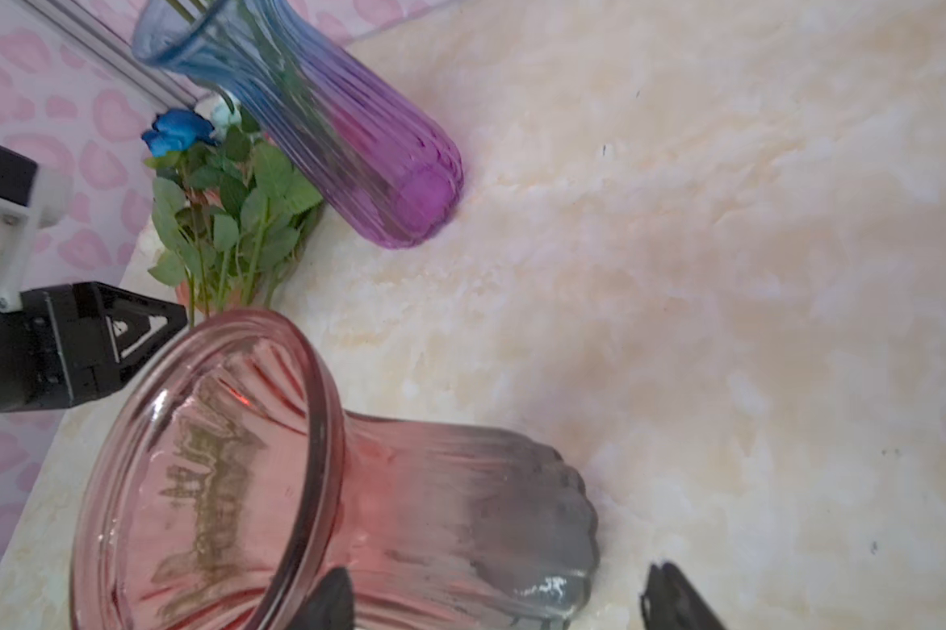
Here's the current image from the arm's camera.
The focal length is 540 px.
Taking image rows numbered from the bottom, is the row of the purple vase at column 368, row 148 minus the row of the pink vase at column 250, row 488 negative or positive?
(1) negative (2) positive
2

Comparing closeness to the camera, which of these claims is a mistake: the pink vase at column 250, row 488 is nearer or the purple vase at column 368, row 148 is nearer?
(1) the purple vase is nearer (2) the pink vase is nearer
1

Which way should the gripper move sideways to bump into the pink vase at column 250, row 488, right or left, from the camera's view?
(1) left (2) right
1

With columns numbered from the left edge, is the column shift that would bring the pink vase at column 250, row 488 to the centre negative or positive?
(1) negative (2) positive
2

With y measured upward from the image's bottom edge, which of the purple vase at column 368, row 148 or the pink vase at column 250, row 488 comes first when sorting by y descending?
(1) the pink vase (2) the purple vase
2

